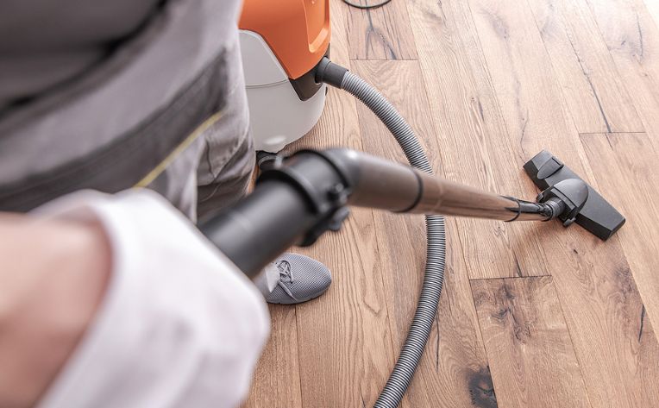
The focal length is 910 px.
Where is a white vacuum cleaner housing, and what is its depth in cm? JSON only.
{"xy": [274, 97], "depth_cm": 220.6}
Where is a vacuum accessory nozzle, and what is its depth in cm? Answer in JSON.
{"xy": [572, 196], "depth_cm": 228.8}
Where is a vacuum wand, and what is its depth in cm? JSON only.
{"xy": [359, 184], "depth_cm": 132.7}
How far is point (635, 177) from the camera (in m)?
2.424
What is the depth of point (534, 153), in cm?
245.0
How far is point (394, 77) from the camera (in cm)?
256.8
